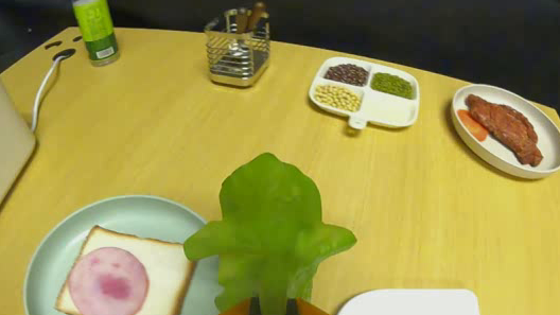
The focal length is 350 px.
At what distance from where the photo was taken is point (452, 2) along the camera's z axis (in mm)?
530

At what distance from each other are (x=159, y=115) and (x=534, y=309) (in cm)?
55.3

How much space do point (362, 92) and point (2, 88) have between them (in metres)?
0.492

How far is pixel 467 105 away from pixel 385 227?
289 millimetres

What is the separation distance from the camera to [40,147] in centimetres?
41.7

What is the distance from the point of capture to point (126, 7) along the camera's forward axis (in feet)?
2.271

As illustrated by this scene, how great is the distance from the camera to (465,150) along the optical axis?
0.437 meters

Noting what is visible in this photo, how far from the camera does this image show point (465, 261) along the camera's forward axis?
312 mm

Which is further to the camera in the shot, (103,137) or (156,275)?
(103,137)

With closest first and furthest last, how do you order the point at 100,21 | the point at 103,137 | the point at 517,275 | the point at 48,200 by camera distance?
the point at 517,275 < the point at 48,200 < the point at 103,137 < the point at 100,21

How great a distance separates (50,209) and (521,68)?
866 mm

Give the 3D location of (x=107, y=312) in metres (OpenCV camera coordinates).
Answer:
(-0.141, 0.144, 0.232)

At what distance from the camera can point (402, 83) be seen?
528mm

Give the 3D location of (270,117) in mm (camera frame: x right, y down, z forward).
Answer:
(-12, -64, 477)

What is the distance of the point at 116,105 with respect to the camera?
0.494m

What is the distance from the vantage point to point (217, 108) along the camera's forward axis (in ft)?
1.607

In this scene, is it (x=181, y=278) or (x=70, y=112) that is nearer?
(x=181, y=278)

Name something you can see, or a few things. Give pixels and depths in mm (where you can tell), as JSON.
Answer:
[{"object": "leafy greens", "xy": [269, 222]}, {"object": "pale green plate", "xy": [57, 254], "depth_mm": 275}, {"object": "green-labelled bottle", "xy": [94, 18], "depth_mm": 508}, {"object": "round pink ham slice", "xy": [108, 284], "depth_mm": 250}, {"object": "wooden table", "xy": [185, 132], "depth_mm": 448}, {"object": "wire holder", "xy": [239, 50]}]
